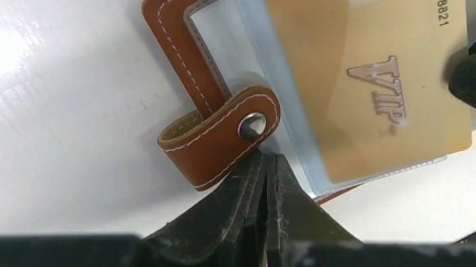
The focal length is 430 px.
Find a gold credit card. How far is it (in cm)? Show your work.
Position in the image: (369, 16)
Edge pixels: (296, 85), (464, 30)
Size in pixels = sqrt((464 - 296)^2 + (85 - 30)^2) = 177 px
Real size: about 5.2 cm
Distance = focal length * real size / size in pixels = 430 * 5.2 / 177 = 12.6 cm
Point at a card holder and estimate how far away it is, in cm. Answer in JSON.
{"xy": [170, 6], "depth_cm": 11.1}
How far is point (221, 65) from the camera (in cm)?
12.4
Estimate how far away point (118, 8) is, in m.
0.111
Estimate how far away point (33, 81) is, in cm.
11.2
